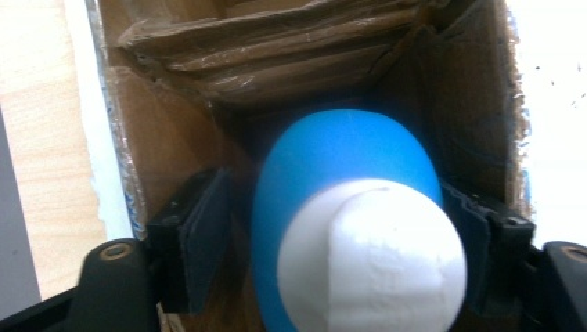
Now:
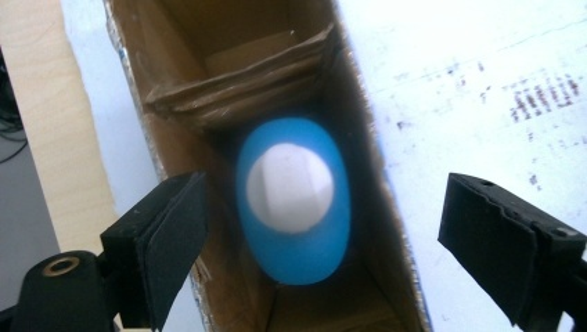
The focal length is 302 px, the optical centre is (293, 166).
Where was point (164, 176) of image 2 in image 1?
[133, 180]
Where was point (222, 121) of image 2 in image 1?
[240, 93]
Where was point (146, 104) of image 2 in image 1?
[116, 49]
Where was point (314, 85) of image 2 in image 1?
[383, 59]
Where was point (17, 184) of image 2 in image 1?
hidden
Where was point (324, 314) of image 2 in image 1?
out of view
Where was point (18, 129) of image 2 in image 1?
hidden
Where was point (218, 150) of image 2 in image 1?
[228, 132]
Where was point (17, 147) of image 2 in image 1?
hidden
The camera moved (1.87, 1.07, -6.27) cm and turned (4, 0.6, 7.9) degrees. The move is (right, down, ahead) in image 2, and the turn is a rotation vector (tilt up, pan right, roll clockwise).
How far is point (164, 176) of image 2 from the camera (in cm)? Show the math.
In image 1: (133, 180)
Lens distortion: small
Corrected for the turn = (133, 180) rotated by (-4, -0.6, -7.9) degrees = (133, 224)
Shift in y = 224 - 176 = 48 px
Pixels from centre = 224 - 166 = 58 px
Depth = (focal length · move down - pixels from centre · move ahead) / shift = (302 · 1.07 - 58 · (-6.27)) / 48 = (323.14 - (-363.66)) / 48 = 686.8 / 48 = 14.3 cm
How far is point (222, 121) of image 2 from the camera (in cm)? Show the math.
In image 1: (240, 93)
Lens distortion: small
Corrected for the turn = (240, 93) rotated by (-4, -0.6, -7.9) degrees = (229, 123)
Shift in x = 229 - 222 = 7 px, too small to triangulate
Depth by eye ≈ 21.9 cm
